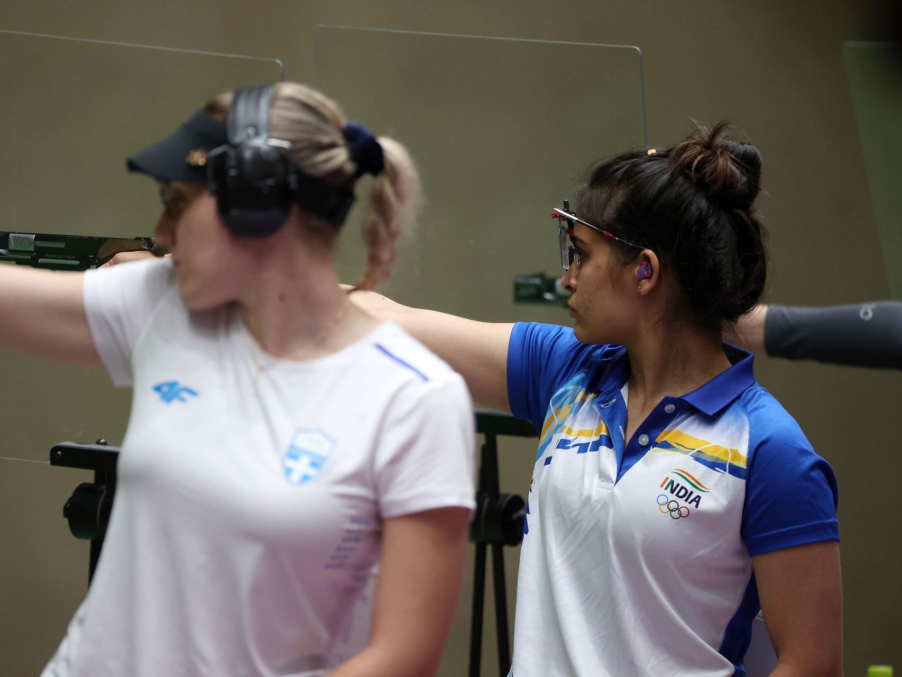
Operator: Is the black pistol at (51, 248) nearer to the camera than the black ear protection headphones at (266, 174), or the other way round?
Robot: the black ear protection headphones
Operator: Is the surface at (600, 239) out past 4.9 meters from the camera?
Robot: no
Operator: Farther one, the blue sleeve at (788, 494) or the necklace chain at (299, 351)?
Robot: the blue sleeve
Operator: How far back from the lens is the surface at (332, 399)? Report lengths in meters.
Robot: 1.55 meters
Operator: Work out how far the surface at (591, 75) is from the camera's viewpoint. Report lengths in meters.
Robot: 2.82 meters
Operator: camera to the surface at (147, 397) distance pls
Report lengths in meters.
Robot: 1.58 meters
